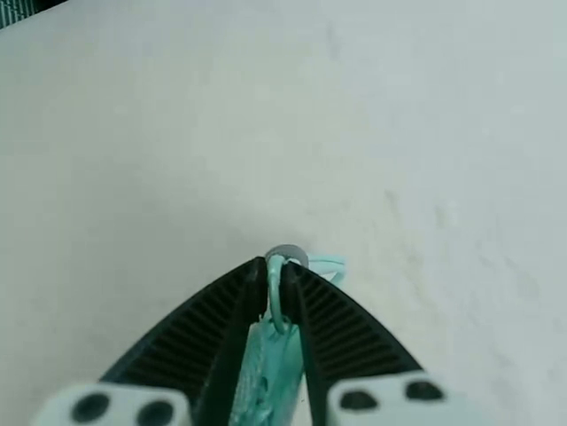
Looking through the camera, pixel 436,44 is about 11.0 inches away.
The scene depth at pixel 412,63 is 11.0 inches.
The straight-line distance between pixel 273,168 and pixel 412,63 is 4.8 inches.
The camera sees pixel 273,168 at a depth of 11.6 inches.
The direct distance between pixel 436,44 and pixel 226,72 works out to 6.0 inches.
From pixel 357,56 to pixel 165,92 it is 5.9 inches.
The distance between the lens and pixel 357,56 is 11.3 inches.
